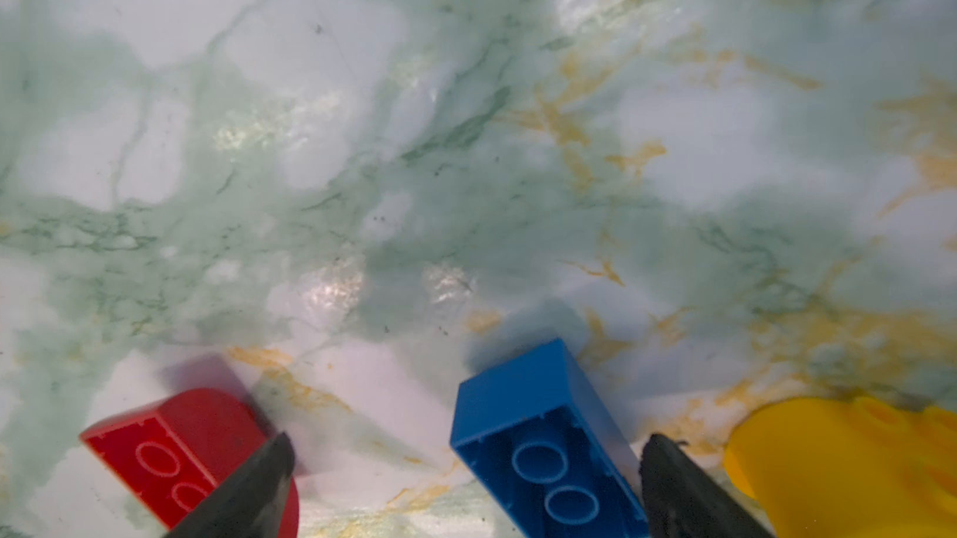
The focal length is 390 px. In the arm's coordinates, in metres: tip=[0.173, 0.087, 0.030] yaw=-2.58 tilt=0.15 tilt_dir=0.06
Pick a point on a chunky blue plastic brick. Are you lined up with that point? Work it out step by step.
Chunky blue plastic brick: pixel (539, 440)
Where the gripper would land: (457, 450)
Gap right in the image ≈ 0.019 m
Gap up in the image ≈ 0.006 m
Image right, in the arm's axes = (cos(yaw), sin(yaw)) = (cos(-2.58), sin(-2.58)) = (-0.846, -0.533)
Image up, in the arm's axes = (-sin(yaw), cos(yaw)) = (0.533, -0.846)
Move = gap right × image right + gap up × image up = 0.019 × (-0.846, -0.533) + 0.006 × (0.533, -0.846) = (-0.013, -0.015) m
New position = tip + move = (0.173, 0.087) + (-0.013, -0.015) = (0.160, 0.072) m
Length of the move = √((-0.013)² + (-0.015)²) = 0.01985 m
Lined up (within 0.02 m)? 0.01985 < 0.02, so yes
